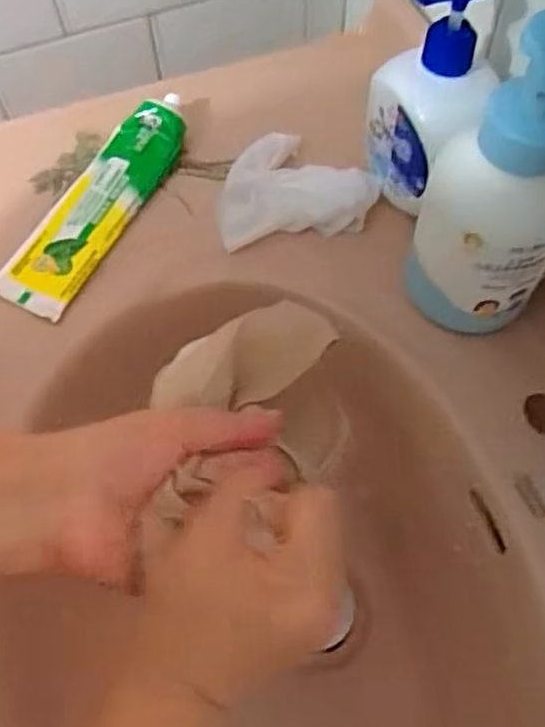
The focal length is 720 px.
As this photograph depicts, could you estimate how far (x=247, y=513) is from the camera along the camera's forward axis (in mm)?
323

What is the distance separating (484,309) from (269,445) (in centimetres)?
16.6

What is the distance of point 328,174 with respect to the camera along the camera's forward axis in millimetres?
499

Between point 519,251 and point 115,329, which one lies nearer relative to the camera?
point 519,251

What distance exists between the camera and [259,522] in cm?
32.1

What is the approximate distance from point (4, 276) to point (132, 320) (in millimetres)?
92

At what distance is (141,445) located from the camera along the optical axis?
0.34m

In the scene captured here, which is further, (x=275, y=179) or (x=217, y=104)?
(x=217, y=104)

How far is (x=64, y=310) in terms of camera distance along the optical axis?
18.37 inches

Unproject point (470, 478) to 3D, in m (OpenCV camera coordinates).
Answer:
(0.117, 0.067, 0.429)

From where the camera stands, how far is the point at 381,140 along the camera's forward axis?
1.576ft

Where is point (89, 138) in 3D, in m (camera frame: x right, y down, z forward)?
(-0.141, -0.174, 0.541)

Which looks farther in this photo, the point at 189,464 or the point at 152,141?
the point at 152,141

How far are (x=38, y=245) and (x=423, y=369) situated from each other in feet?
0.89

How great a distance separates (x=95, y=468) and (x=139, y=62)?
17.65 inches

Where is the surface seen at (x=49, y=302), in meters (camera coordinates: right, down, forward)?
(-0.147, -0.040, 0.468)

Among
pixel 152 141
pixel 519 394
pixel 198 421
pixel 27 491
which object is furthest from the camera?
pixel 152 141

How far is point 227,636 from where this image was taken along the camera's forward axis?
30.3 centimetres

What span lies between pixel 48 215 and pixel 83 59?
205 millimetres

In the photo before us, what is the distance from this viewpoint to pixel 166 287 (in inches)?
18.90

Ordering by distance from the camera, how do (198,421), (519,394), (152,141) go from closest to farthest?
(198,421), (519,394), (152,141)

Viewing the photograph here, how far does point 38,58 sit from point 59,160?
0.15 metres

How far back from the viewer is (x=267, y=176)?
49.8cm
